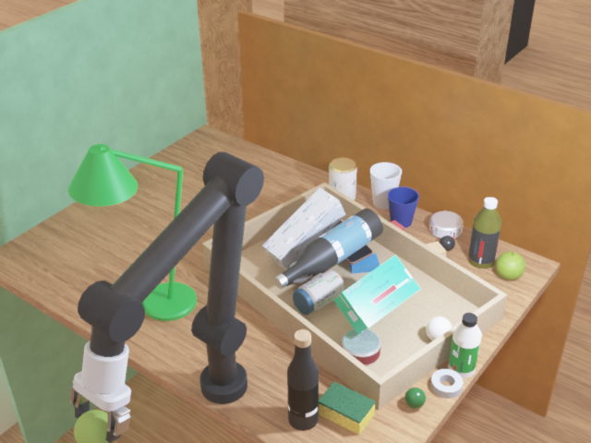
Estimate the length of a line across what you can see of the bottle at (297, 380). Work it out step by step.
Real size ≈ 5.7 cm
Edge pixels: (287, 380), (318, 380)
Size in pixels = 318 − 287 = 31 px
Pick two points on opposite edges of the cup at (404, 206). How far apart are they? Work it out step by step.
Real size ≈ 6.9 cm
Edge pixels: (389, 202), (415, 209)
Size in pixels = √((415 − 389)² + (209 − 202)²) = 27 px
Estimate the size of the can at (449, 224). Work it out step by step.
Real size ≈ 8.2 cm
Edge pixels: (429, 223), (462, 225)
Size in pixels = √((462 − 429)² + (225 − 223)²) = 33 px
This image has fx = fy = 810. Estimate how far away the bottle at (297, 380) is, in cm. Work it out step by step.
Depth = focal length × real size / size in pixels = 810 × 5.7 / 31 = 148.9 cm
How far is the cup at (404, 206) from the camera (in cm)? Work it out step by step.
Depth = focal length × real size / size in pixels = 810 × 6.9 / 27 = 207.0 cm
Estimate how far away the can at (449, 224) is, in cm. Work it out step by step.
Depth = focal length × real size / size in pixels = 810 × 8.2 / 33 = 201.3 cm
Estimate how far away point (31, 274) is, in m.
1.978
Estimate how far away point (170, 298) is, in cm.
187.1
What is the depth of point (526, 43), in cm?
482.0
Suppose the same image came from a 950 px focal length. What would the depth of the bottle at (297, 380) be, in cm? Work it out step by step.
Depth = focal length × real size / size in pixels = 950 × 5.7 / 31 = 174.7 cm
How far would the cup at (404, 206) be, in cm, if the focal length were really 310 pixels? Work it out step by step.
Depth = focal length × real size / size in pixels = 310 × 6.9 / 27 = 79.2 cm
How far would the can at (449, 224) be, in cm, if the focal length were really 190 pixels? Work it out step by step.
Depth = focal length × real size / size in pixels = 190 × 8.2 / 33 = 47.2 cm
